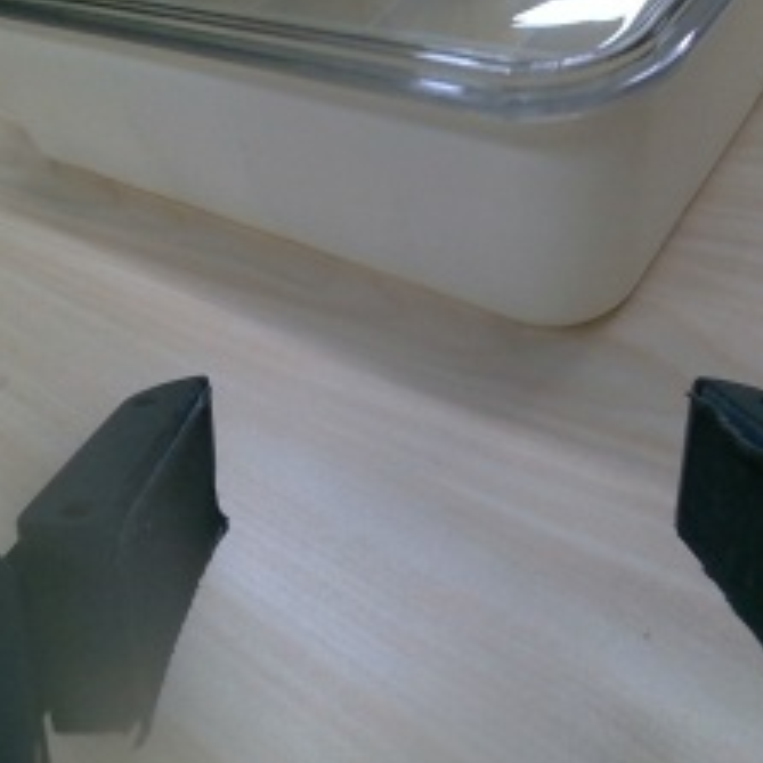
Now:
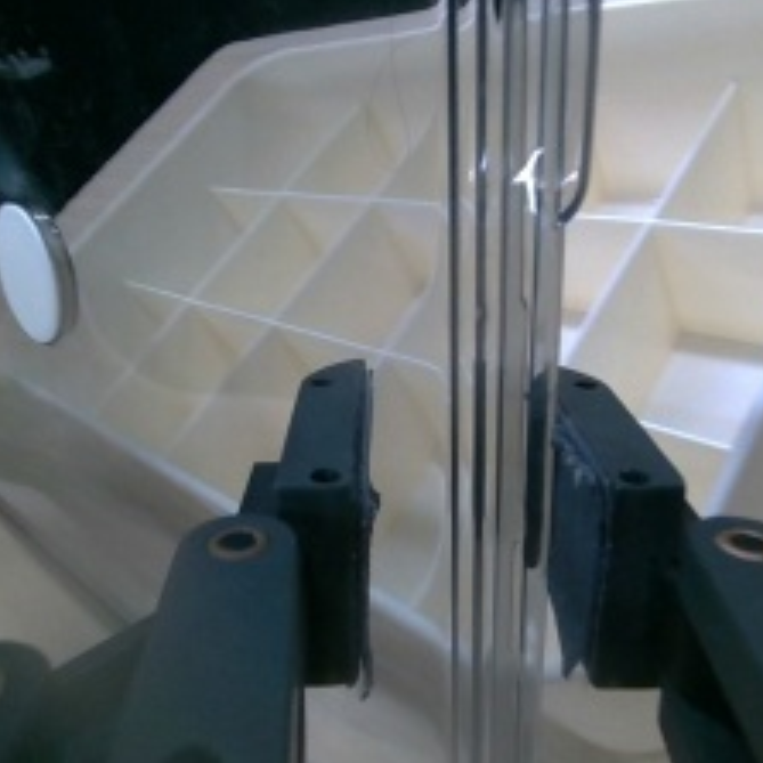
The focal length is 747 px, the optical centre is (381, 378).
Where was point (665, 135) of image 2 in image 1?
out of view
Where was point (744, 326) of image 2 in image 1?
hidden
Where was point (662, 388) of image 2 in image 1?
hidden
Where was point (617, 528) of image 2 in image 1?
on the gripper
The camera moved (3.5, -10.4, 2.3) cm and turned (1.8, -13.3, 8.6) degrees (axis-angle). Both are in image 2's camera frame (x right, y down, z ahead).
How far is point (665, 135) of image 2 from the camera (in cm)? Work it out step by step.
Match in image 1: out of view, so can't triangulate
Estimated depth: about 25.4 cm
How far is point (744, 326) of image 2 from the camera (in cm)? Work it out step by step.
Match in image 1: hidden, so can't triangulate
Estimated depth: about 21.7 cm
